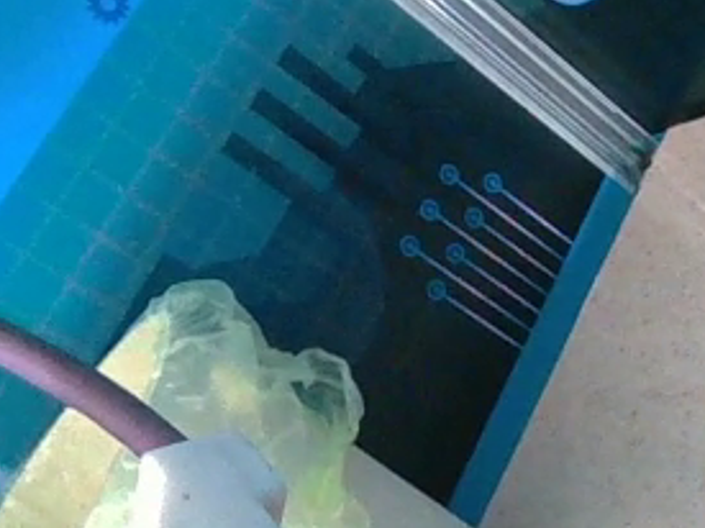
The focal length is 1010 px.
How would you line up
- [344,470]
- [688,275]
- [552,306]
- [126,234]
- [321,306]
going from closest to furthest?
1. [344,470]
2. [688,275]
3. [126,234]
4. [321,306]
5. [552,306]

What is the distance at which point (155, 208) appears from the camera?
2.494 ft

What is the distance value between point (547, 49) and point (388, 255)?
229mm

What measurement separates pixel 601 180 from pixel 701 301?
0.887 feet

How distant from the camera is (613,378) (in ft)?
2.32

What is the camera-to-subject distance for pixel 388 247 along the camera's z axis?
83.1 cm

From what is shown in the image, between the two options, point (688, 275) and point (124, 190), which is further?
point (124, 190)

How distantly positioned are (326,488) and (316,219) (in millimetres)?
356

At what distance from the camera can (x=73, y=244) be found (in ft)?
2.41

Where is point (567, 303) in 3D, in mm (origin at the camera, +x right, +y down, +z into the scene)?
(183, 34, 840)

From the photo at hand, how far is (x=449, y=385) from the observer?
0.84 metres

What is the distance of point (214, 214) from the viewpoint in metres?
0.78

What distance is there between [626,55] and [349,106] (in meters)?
0.23

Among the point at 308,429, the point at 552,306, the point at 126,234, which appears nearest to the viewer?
the point at 308,429

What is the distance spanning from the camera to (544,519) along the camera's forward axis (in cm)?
67.8

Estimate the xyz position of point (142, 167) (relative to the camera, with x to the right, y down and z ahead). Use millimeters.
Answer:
(-152, -70, 760)

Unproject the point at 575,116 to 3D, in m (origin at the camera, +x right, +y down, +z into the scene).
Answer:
(0.201, -0.132, 0.893)

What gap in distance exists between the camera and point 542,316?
2.846ft

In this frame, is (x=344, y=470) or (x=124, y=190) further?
(x=124, y=190)

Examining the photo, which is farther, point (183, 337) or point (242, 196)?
point (242, 196)

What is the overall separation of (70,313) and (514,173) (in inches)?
15.46

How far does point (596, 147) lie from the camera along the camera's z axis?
0.91 metres

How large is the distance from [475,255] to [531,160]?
0.11 m
